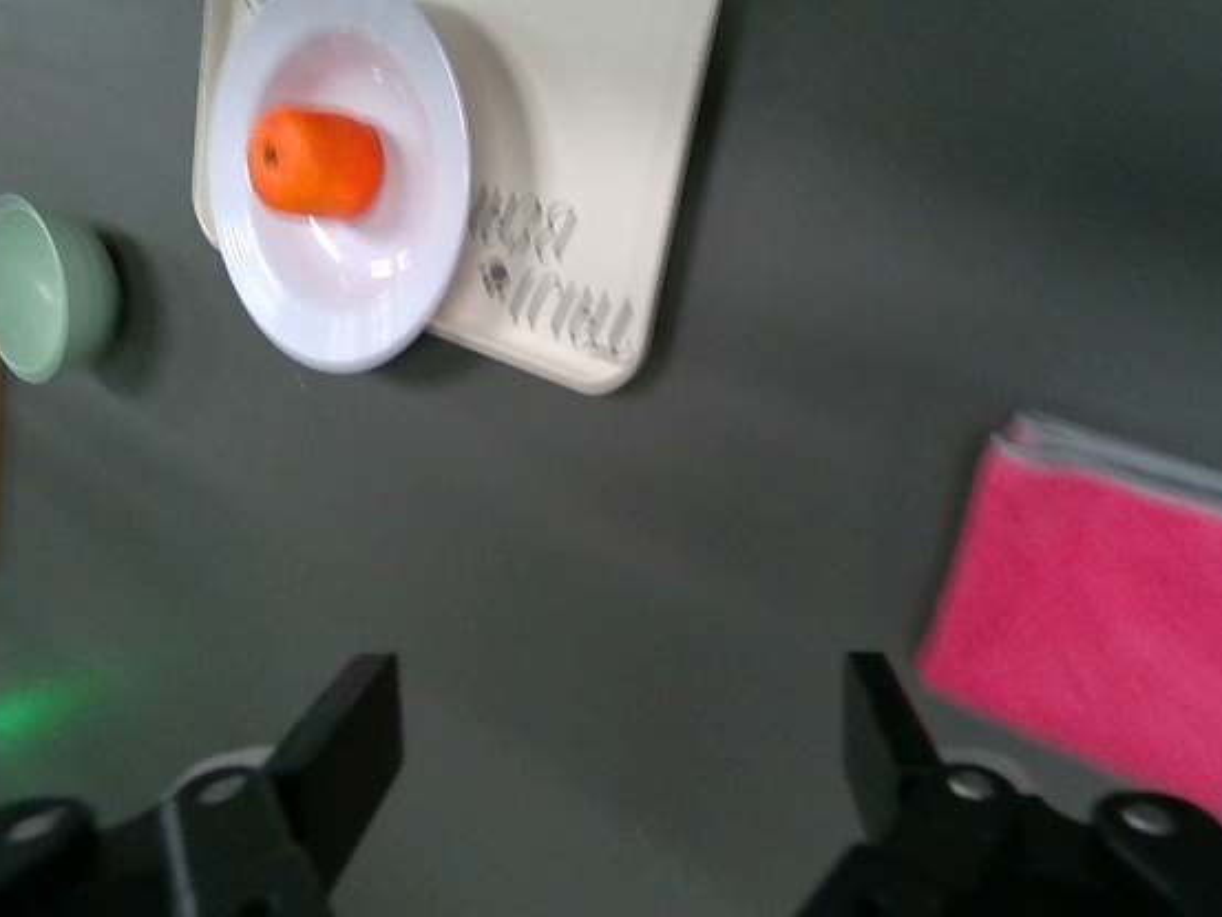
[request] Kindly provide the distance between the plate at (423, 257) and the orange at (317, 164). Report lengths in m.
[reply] About 0.074 m.
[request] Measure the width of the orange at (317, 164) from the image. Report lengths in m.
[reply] 0.071 m
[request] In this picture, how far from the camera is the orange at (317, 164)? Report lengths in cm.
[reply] It's about 46.4 cm away.
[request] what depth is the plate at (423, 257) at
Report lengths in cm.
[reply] Estimated at 48.8 cm.
